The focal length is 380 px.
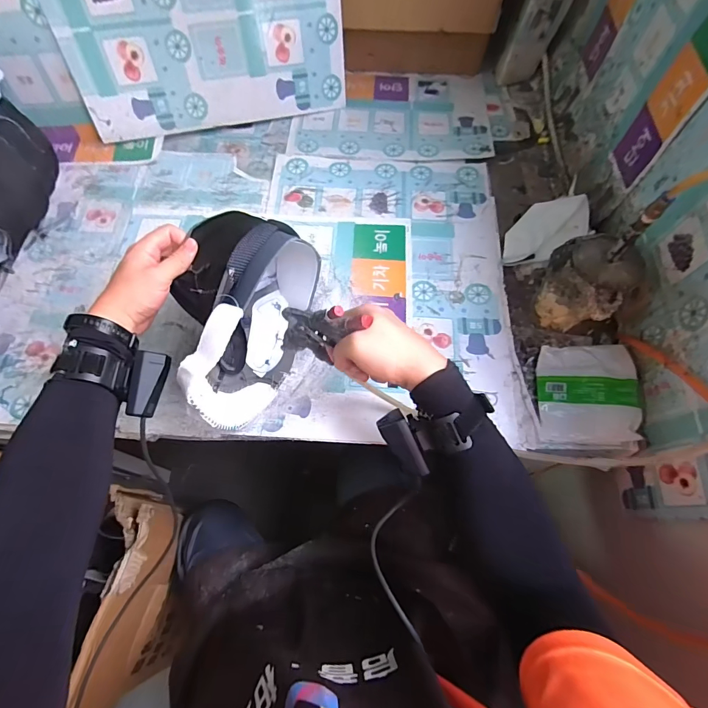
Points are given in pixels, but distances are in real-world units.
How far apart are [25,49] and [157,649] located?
1.150 meters

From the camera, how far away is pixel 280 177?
0.707 m

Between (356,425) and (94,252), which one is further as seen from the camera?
(94,252)

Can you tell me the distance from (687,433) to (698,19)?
502mm

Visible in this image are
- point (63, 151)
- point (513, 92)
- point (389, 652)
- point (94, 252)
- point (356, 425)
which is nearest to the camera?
point (389, 652)

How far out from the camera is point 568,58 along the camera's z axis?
790 millimetres

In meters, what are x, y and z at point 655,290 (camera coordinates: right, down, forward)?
(0.404, -0.083, 0.517)

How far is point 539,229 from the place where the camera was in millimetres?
607

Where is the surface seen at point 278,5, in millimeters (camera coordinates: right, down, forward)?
(-129, -591, 684)

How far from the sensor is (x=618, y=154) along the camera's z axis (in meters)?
0.616

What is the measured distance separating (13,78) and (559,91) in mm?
992

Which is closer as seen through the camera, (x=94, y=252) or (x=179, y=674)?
(x=179, y=674)

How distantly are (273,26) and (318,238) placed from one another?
1.281 ft

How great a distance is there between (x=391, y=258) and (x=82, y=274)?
0.504 m

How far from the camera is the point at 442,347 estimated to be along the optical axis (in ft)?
1.828

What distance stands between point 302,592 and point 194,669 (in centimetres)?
18.0

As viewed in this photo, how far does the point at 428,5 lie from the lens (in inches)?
29.13

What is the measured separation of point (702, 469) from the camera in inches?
16.74

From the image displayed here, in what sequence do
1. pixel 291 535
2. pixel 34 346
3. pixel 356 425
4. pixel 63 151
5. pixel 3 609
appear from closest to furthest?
pixel 3 609 < pixel 356 425 < pixel 34 346 < pixel 63 151 < pixel 291 535

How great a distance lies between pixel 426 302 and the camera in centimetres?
59.0

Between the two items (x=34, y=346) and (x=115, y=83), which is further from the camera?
(x=115, y=83)

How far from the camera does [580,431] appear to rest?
500mm

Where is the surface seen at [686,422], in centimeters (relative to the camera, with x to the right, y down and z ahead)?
(39.9, 8.4, 45.2)
